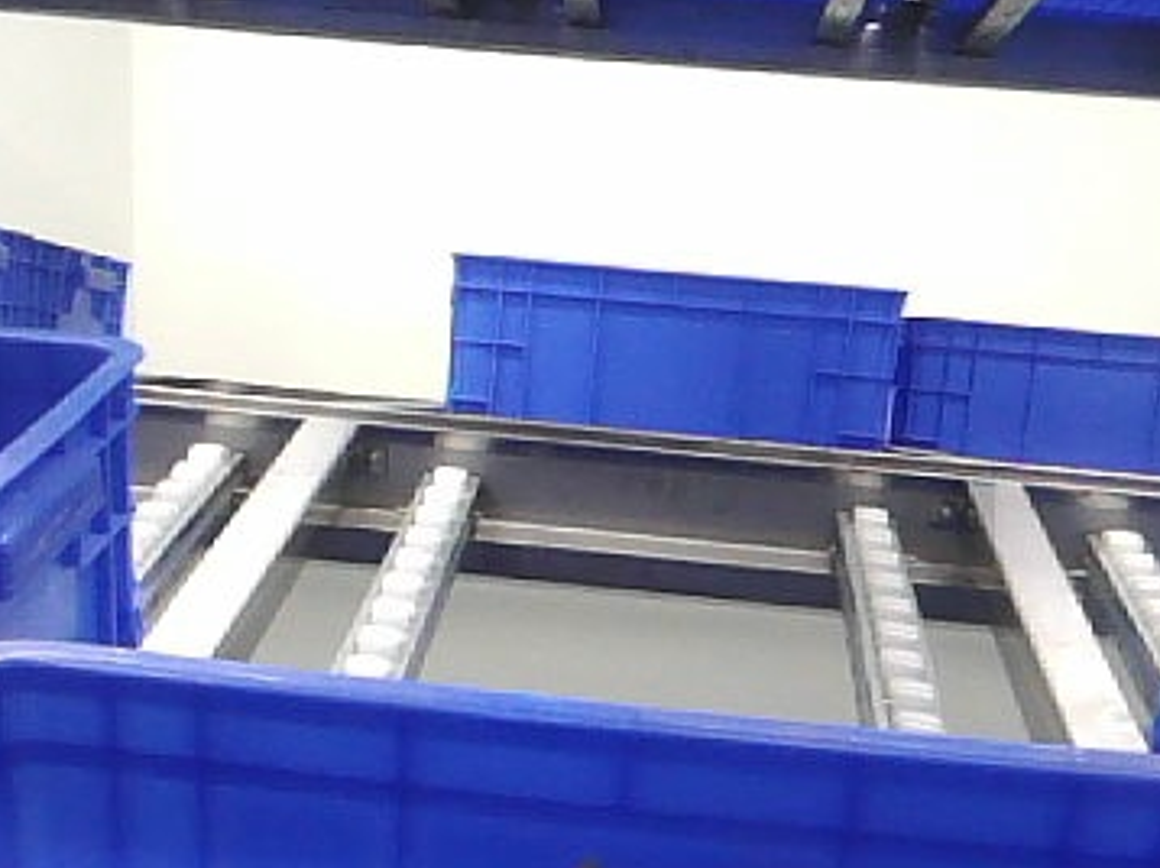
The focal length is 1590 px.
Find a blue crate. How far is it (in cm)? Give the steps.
Pixel: (552, 338)
Edges: (454, 334), (893, 370)
Size in pixels = sqrt((893 - 454)^2 + (370 - 334)^2) = 440 px
True size ≈ 42.6 cm
Distance from the camera = focal length * true size / size in pixels = 1590 * 42.6 / 440 = 153.9 cm
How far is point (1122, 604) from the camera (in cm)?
105.8
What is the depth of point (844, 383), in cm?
154.2
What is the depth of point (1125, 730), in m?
0.800
